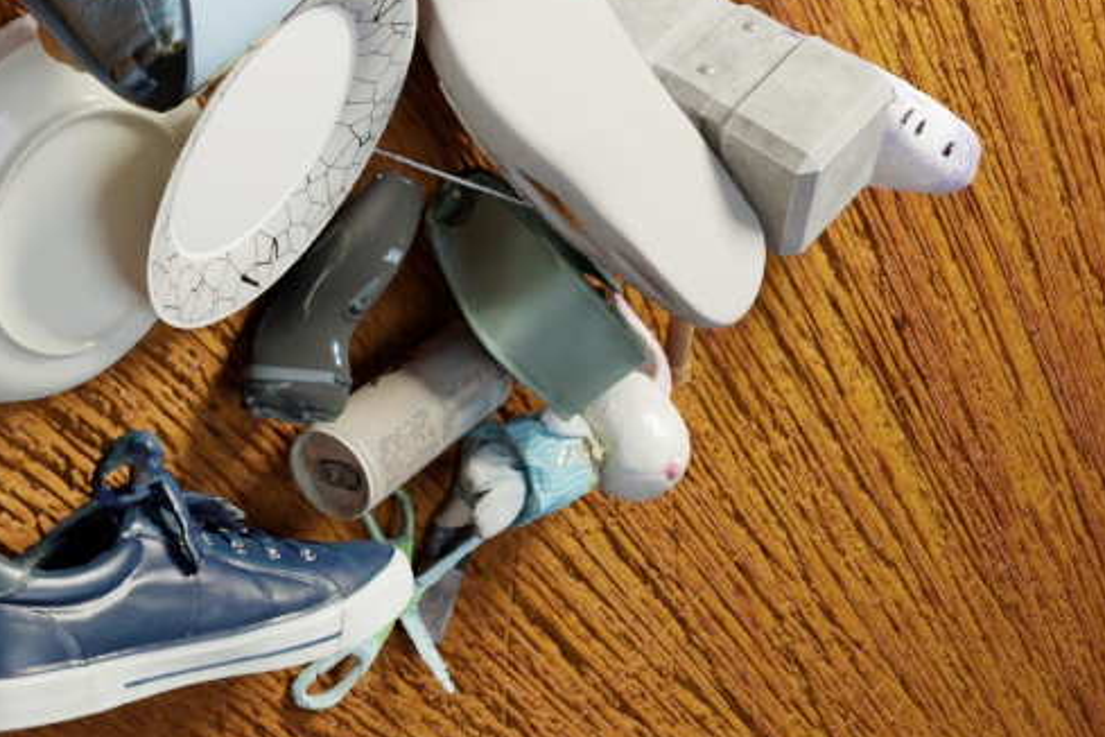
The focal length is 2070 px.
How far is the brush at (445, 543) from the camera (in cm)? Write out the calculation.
Edge pixels: (471, 430), (436, 646)
Real size across the line of sight ≈ 12.8 cm
Size in the image = √((471 - 436)² + (646 - 430)²) = 219 px
Depth = focal length · real size / size in the image = 2070 · 12.8 / 219 = 121.0 cm
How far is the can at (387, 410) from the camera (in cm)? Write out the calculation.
Edge pixels: (305, 497), (488, 354)
Real size across the line of sight ≈ 12.3 cm
Size in the image = √((488 - 305)² + (497 - 354)²) = 232 px
Depth = focal length · real size / size in the image = 2070 · 12.3 / 232 = 109.7 cm
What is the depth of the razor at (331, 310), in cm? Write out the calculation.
Edge pixels: (380, 172), (275, 420)
Real size across the line of sight ≈ 13.4 cm
Size in the image = √((380 - 275)² + (420 - 172)²) = 269 px
Depth = focal length · real size / size in the image = 2070 · 13.4 / 269 = 103.1 cm
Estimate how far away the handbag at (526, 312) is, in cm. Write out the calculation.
Edge pixels: (437, 193), (607, 391)
Real size across the line of sight ≈ 14.1 cm
Size in the image = √((607 - 437)² + (391 - 193)²) = 261 px
Depth = focal length · real size / size in the image = 2070 · 14.1 / 261 = 111.8 cm
